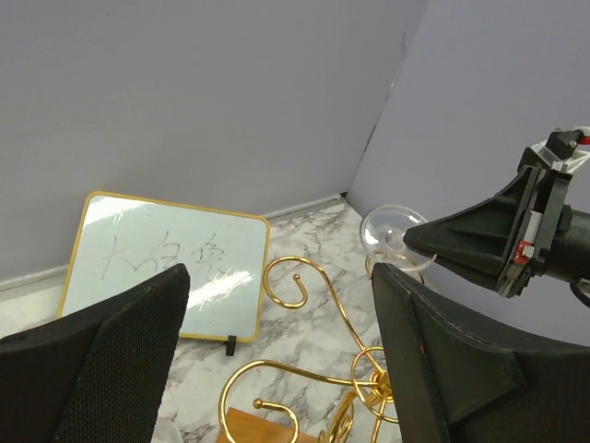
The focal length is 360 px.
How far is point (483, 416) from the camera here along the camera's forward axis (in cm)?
6.6

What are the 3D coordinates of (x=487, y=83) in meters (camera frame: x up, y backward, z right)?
(0.267, -0.669, 0.353)

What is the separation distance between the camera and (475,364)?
0.219 feet

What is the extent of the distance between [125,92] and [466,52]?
1.998 feet

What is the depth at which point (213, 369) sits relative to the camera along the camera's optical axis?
55.8 centimetres

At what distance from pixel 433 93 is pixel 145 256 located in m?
0.65

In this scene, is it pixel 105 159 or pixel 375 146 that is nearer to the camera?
pixel 105 159

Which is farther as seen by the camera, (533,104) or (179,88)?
(533,104)

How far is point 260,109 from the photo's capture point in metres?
0.66

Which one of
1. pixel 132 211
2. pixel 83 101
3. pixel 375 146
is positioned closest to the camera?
pixel 83 101

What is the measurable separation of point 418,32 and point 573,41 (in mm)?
289

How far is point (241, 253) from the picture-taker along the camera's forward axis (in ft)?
2.01

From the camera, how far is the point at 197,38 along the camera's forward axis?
50.8 cm

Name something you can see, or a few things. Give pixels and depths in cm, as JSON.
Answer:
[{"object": "gold curls", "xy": [296, 277], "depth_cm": 73.4}]

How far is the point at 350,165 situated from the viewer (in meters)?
0.96

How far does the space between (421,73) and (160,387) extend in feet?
2.67

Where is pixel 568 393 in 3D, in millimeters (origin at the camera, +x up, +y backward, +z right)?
(-23, -49, 37)

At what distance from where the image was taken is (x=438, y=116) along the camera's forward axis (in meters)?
0.77
